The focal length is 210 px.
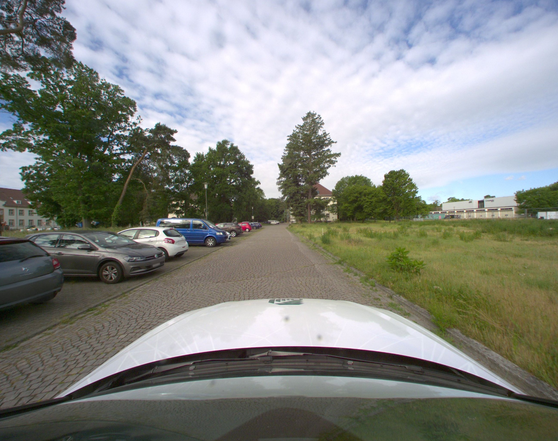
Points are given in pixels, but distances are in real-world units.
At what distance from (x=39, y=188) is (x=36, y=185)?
7.67ft

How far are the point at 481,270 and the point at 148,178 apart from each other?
45.4 metres

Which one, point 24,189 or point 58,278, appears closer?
point 58,278

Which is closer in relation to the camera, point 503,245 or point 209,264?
point 209,264

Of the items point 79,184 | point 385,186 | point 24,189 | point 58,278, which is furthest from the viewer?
point 24,189

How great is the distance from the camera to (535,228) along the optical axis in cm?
1202

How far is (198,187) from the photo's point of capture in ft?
170

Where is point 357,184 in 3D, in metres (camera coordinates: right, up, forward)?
(25.99, 11.94, 72.71)

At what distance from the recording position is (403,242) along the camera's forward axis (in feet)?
36.1

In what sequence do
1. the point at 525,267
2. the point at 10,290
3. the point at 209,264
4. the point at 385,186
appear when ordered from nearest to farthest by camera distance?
the point at 10,290 → the point at 525,267 → the point at 209,264 → the point at 385,186

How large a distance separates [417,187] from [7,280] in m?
50.3

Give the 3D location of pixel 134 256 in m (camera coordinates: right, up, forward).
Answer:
(-4.26, -1.06, 6.00)

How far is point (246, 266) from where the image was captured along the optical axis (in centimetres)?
724

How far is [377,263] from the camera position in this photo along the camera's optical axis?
19.9ft

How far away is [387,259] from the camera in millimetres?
5713

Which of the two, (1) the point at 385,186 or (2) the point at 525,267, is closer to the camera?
(2) the point at 525,267

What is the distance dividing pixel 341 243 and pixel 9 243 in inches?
446

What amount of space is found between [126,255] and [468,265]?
9.71 metres

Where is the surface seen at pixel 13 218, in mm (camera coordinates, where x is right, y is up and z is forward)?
(-99053, 134, 76897)

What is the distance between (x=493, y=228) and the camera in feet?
50.7

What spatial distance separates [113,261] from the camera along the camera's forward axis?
5.87 metres

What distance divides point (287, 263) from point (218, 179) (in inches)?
2456

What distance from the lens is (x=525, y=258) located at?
6.73 m
